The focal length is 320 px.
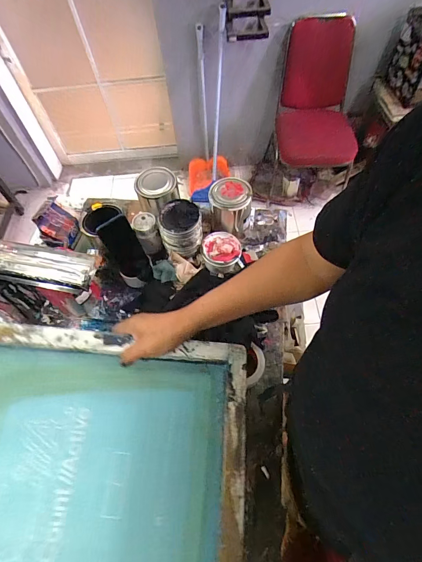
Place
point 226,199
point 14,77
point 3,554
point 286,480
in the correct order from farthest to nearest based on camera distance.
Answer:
1. point 14,77
2. point 226,199
3. point 286,480
4. point 3,554

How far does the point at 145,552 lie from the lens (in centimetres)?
40.2

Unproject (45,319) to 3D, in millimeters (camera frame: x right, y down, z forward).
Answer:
(-421, 98, 802)

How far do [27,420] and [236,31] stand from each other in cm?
175.1

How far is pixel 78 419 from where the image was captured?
467mm

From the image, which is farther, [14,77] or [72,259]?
[14,77]

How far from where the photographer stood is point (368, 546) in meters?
0.528

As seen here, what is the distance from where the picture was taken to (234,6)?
4.939ft

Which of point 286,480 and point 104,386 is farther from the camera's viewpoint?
point 286,480

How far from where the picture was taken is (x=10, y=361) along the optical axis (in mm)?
498

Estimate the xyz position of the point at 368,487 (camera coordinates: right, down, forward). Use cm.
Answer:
(29.3, 38.4, 58.6)

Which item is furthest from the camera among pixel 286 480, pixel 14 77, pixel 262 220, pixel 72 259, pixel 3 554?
pixel 14 77

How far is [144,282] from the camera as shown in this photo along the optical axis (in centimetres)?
80.5

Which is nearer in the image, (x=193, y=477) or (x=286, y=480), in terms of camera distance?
(x=193, y=477)

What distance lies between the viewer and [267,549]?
552 mm

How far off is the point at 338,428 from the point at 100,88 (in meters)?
2.095

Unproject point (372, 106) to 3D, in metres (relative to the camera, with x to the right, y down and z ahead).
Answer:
(0.909, -0.986, 1.777)

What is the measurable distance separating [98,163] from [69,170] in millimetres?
221

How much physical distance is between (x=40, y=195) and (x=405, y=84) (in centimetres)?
235.2

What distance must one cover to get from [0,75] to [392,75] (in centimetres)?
217.4

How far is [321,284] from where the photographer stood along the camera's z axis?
475 millimetres

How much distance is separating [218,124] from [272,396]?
188.5 cm

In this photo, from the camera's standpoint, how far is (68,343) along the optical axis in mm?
492
